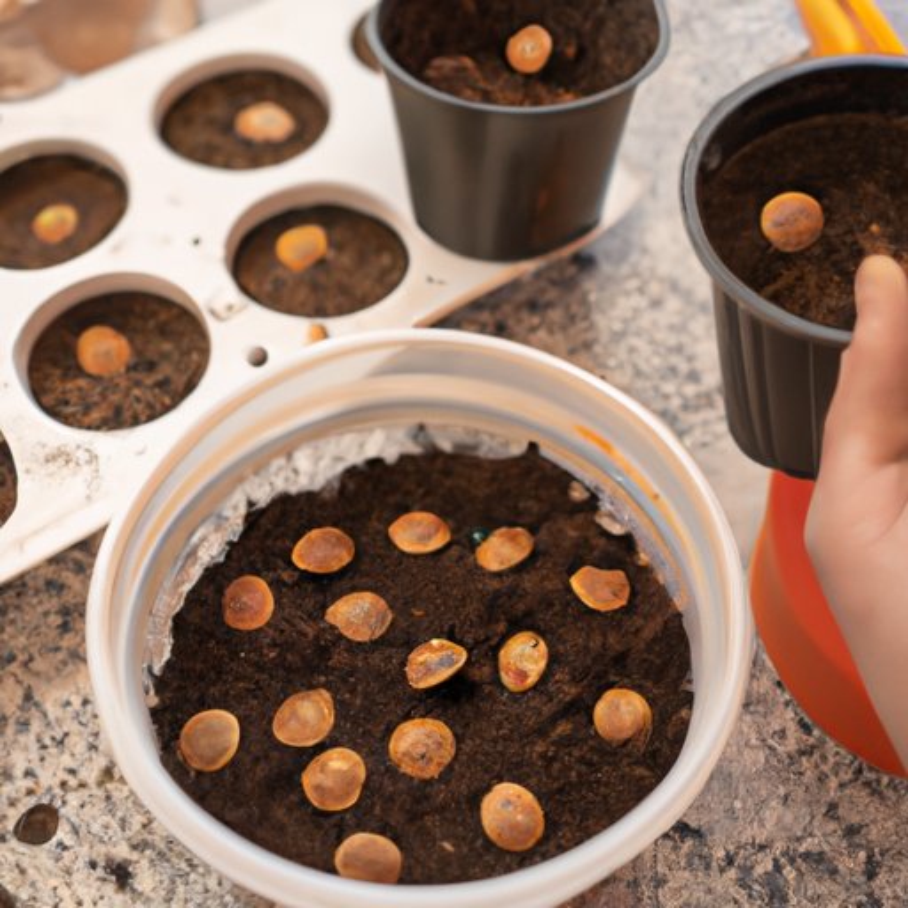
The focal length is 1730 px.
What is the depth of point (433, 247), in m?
0.415
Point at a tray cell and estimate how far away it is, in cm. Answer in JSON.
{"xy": [133, 367], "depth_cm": 39.9}
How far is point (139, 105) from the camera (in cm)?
43.6
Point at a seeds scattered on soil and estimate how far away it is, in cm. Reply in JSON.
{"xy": [511, 816], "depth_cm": 31.7}
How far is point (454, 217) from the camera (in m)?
0.402
